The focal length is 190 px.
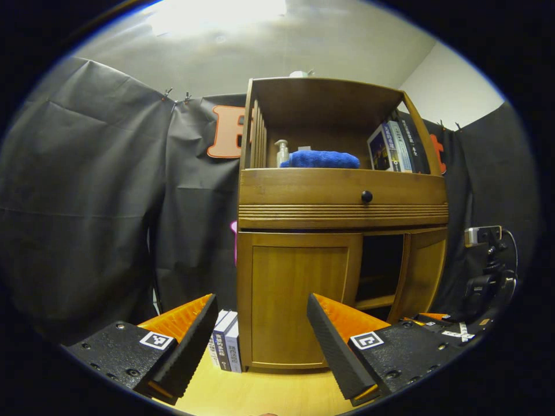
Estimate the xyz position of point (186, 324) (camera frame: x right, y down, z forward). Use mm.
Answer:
(-56, 84, 85)

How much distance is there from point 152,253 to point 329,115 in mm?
926

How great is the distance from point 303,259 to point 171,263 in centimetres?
52.3

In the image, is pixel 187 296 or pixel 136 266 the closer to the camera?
pixel 136 266

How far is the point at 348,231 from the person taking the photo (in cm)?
36.3

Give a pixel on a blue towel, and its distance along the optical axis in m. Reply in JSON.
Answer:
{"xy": [321, 160], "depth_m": 0.404}

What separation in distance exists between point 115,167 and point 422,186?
879mm

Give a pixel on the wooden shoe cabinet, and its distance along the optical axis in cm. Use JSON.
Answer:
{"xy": [339, 210], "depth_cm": 36.5}

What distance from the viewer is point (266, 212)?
1.240ft

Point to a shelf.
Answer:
[382, 266]

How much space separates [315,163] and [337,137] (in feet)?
1.426

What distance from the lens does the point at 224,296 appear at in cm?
71.7

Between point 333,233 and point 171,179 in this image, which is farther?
point 171,179

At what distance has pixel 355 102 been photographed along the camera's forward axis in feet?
1.787

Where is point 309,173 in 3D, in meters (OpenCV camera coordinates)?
(0.068, -0.082, 0.379)

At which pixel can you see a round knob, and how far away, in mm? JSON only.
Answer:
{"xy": [366, 196], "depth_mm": 352}

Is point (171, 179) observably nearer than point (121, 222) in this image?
No

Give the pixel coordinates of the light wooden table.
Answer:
[264, 393]

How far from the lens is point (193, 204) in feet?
2.276

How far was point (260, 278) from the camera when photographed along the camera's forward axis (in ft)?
1.214

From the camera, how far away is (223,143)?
2.521ft

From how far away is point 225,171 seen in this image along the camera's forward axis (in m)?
0.760
